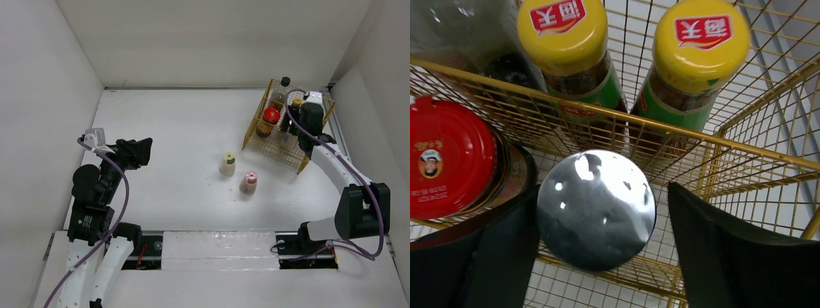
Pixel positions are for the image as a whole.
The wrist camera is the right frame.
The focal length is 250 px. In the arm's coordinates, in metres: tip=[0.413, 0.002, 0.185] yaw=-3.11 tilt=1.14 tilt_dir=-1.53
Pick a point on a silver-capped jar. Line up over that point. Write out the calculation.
Silver-capped jar: pixel (596, 205)
Where the gripper would land: (607, 188)
Gap right in the image ~ -0.003 m
Gap up in the image ~ -0.012 m
Image right, in the arm's axes = (cos(yaw), sin(yaw)) = (cos(-3.11), sin(-3.11)) = (-1.000, -0.032)
Image up, in the arm's axes = (-sin(yaw), cos(yaw)) = (0.032, -1.000)
Move = gap right * image right + gap up * image up = -0.003 * (-1.000, -0.032) + (-0.012) * (0.032, -1.000) = (0.003, 0.012) m
New position = tip + move = (0.413, 0.002) + (0.003, 0.012) = (0.416, 0.014) m
Distance to move = sqrt(0.003**2 + 0.012**2) = 0.012 m
Lined up to begin with (within 0.02 m)? 0.012 < 0.02, so yes
